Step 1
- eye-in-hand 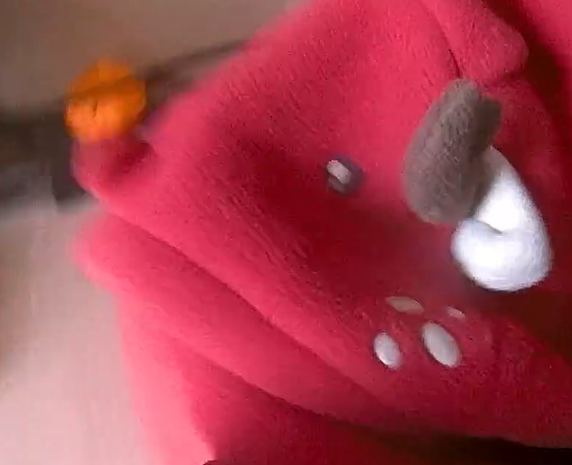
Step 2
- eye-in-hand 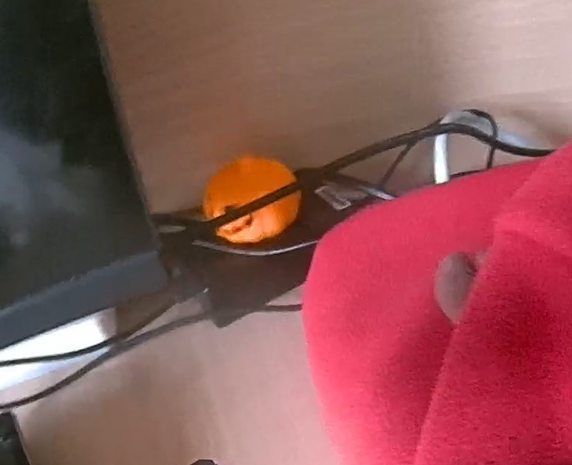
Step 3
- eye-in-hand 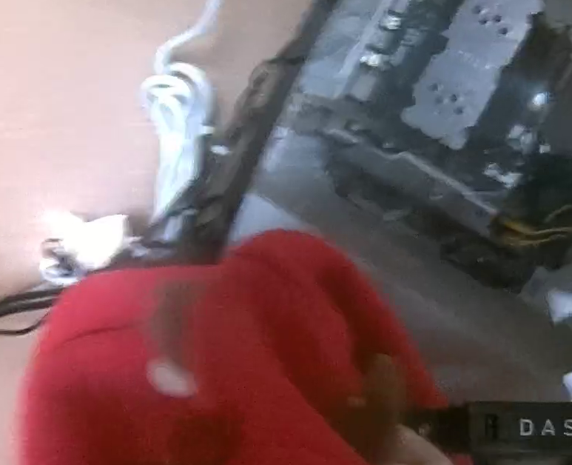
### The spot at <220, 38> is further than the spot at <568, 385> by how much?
9.8 cm.

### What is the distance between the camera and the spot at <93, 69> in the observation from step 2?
I'd say 18.3 cm.

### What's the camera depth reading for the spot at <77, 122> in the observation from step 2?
About 18.8 cm from the camera.

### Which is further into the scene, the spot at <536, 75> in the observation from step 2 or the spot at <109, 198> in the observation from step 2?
The spot at <536, 75> in the observation from step 2 is further.

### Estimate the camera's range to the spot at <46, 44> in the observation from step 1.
35.0 cm, roughly.

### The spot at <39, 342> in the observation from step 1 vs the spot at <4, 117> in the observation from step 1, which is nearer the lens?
The spot at <39, 342> in the observation from step 1, I think.

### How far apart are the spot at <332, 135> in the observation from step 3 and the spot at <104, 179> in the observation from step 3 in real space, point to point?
Looks like 17.4 cm.

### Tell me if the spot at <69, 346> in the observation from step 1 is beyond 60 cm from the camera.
no

